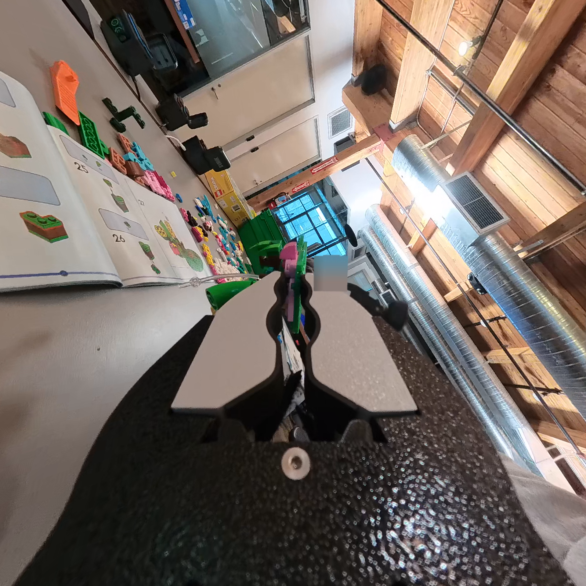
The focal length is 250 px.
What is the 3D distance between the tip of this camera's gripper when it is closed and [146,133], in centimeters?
42.4

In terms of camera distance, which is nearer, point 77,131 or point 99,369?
point 99,369

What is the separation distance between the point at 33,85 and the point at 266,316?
0.873ft

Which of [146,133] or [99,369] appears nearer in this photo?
[99,369]

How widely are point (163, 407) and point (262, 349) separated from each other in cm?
3.1

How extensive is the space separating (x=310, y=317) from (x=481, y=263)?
3.157 metres

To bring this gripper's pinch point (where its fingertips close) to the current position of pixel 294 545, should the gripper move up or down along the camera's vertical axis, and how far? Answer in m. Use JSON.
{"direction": "down", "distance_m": 0.050}

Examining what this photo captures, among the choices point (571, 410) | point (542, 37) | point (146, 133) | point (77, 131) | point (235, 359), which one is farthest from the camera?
point (571, 410)

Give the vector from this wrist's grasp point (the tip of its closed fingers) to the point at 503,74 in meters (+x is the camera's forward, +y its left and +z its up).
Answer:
(1.897, -1.744, 1.808)

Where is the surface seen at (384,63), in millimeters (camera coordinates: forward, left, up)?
(3819, -1415, 3558)

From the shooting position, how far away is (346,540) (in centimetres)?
4.0

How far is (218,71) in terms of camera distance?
11.125 ft

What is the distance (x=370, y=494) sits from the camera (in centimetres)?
4.5

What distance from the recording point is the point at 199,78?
339.3 centimetres

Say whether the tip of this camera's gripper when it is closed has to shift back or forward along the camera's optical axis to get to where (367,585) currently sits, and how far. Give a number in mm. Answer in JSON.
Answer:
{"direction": "back", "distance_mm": 107}

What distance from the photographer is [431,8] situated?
2.478 m

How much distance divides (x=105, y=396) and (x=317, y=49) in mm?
4974

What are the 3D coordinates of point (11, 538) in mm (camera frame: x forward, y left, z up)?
(77, 89, -77)

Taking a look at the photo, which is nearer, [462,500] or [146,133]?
[462,500]

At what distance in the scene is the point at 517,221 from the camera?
2.942 metres

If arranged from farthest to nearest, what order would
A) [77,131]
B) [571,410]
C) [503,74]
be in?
[571,410]
[503,74]
[77,131]

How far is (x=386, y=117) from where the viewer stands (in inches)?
153.01

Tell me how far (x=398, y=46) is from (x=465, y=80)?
6.551 feet

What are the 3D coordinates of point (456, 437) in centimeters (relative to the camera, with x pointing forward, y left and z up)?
(5.8, -3.8, -3.4)

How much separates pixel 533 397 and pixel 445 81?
16.086 feet

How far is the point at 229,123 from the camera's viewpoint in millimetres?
4032

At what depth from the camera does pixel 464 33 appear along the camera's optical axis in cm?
254.8
